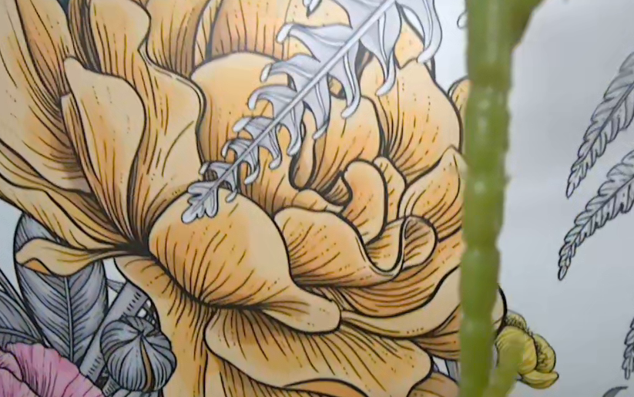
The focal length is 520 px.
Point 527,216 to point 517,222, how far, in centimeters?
0.7 centimeters
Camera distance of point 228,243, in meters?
0.347 meters
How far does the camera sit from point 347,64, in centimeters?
30.6 centimeters
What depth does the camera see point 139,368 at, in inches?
15.1 inches
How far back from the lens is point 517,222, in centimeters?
27.7 centimeters
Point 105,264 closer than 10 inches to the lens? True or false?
false
